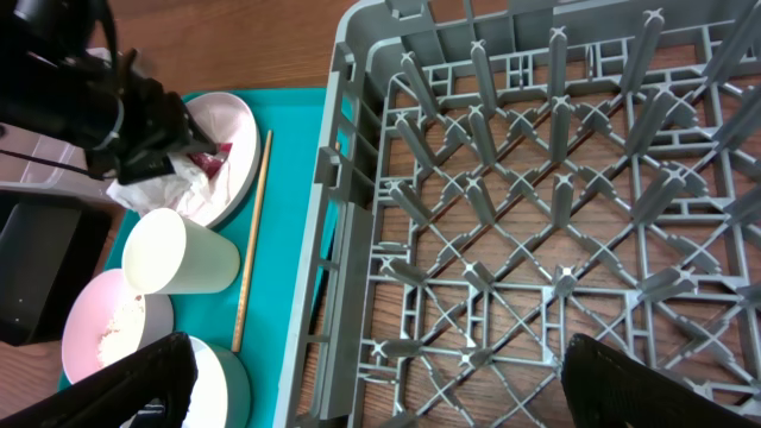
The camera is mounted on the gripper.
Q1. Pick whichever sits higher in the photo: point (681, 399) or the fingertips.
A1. The fingertips are higher in the photo.

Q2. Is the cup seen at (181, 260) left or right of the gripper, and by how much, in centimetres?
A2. Maybe 16.7 cm left.

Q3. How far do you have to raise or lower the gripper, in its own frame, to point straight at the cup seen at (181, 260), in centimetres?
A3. It's 10.1 cm down.

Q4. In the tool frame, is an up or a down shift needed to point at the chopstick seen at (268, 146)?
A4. It's down.

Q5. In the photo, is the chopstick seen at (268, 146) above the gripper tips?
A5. Yes.

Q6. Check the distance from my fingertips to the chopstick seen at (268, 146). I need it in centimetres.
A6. 38.2 cm.

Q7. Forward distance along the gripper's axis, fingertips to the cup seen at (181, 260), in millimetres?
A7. 205 mm along the approach axis.

